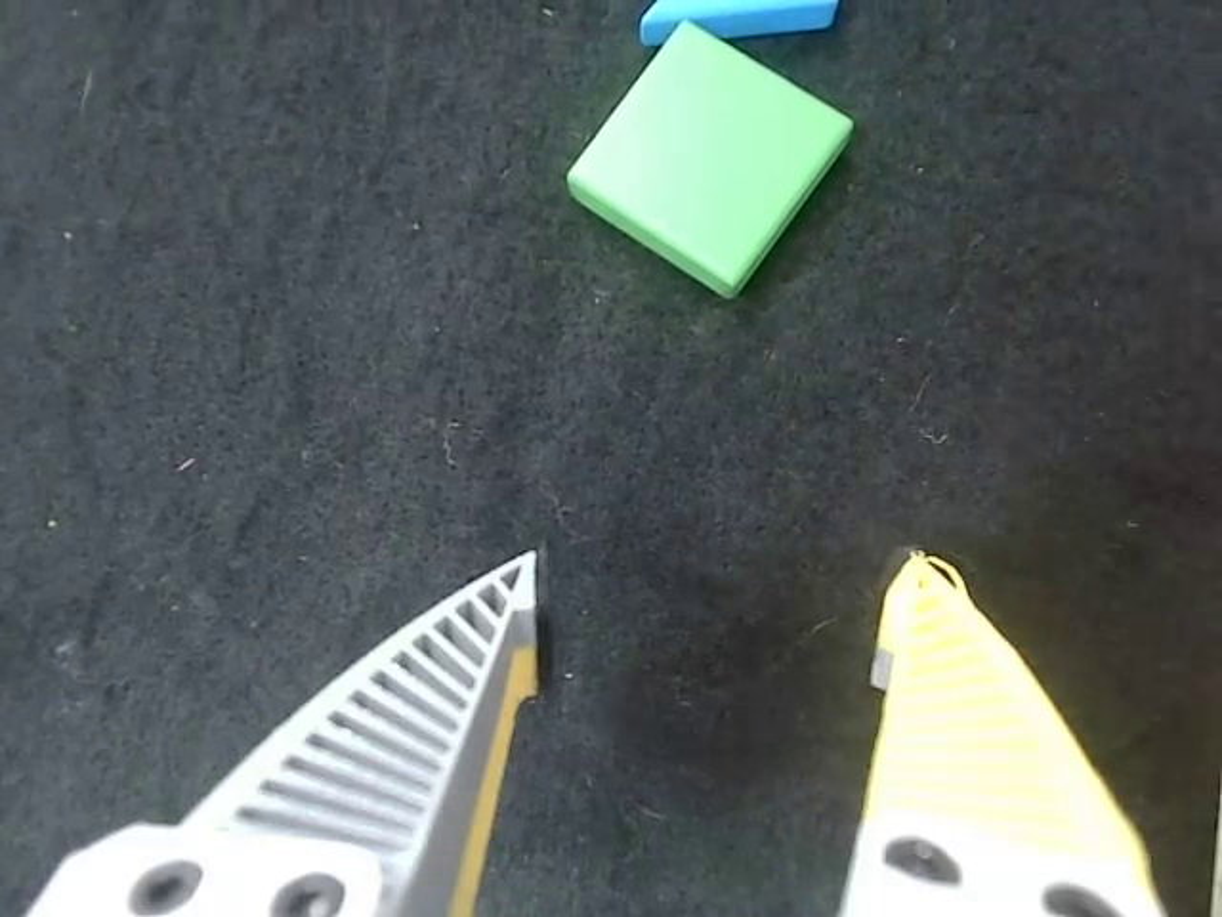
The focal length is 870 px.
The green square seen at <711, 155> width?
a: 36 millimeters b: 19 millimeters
a
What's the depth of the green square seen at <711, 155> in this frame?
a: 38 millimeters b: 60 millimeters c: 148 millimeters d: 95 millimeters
c
